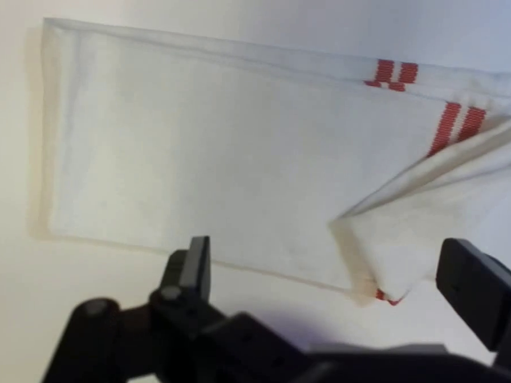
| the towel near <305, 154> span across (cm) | 15.9 |
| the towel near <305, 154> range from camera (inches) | 11.3 |
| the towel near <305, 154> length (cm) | 32.6 |
